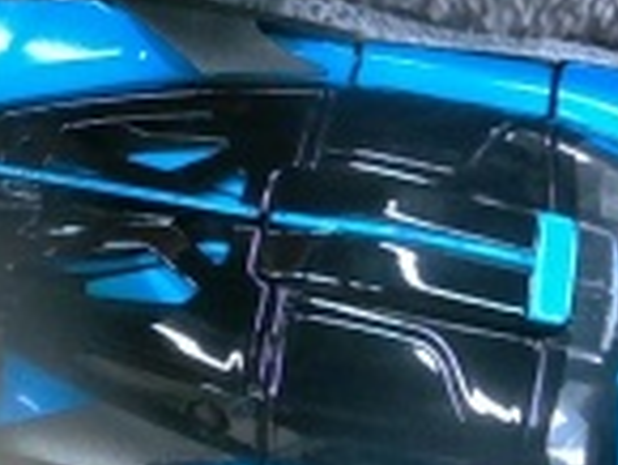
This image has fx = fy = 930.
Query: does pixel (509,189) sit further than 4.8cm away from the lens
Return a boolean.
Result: true
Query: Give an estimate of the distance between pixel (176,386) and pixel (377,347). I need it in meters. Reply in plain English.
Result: The actual distance between pixel (176,386) and pixel (377,347) is close to 0.020m.
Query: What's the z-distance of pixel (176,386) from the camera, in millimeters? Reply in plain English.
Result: In this image, the depth of pixel (176,386) is roughly 94mm.
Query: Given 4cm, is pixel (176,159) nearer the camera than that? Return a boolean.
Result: false
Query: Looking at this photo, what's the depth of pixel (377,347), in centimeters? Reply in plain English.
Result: The range from the camera to pixel (377,347) is 9.1cm.
